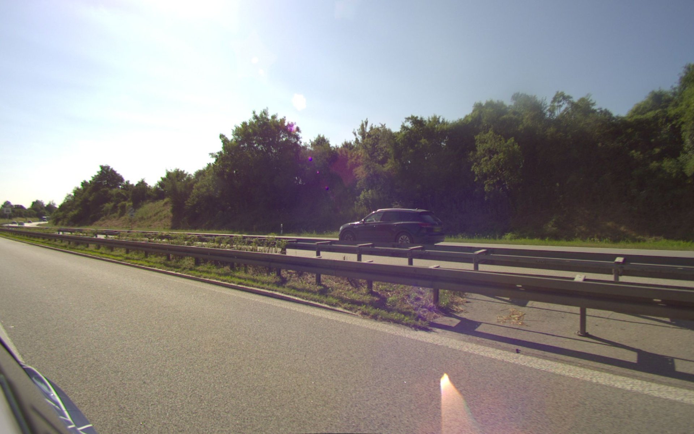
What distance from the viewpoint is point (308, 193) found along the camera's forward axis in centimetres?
3952

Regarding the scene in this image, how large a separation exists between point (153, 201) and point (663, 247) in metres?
83.3

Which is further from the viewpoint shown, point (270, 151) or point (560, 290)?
point (270, 151)

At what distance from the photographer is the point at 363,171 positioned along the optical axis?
3134cm

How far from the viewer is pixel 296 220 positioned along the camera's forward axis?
37.5 meters

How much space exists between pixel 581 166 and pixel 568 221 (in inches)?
179

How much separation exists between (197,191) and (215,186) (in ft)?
16.1

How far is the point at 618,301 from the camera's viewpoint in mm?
3836

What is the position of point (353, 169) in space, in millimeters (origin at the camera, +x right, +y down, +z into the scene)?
(1299, -4813, 38688)

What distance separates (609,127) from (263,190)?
110ft

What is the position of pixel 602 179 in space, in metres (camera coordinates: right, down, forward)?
(15.54, -2.07, 21.52)

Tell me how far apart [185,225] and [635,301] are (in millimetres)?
55781

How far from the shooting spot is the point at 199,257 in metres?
9.98

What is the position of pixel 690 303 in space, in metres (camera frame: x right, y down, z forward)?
(3.37, 0.83, 3.48)

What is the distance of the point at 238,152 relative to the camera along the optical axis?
145 feet

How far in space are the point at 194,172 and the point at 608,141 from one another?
180 feet

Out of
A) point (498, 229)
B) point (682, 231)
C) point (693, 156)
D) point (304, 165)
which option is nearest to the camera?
point (498, 229)

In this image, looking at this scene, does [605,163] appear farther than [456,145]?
No

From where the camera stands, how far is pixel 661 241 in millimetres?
16783

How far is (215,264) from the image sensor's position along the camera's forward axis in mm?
10479

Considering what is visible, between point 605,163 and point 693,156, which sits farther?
point 605,163

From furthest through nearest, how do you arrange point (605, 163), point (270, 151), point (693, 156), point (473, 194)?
point (270, 151) > point (473, 194) > point (605, 163) > point (693, 156)

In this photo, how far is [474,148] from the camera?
95.6 ft
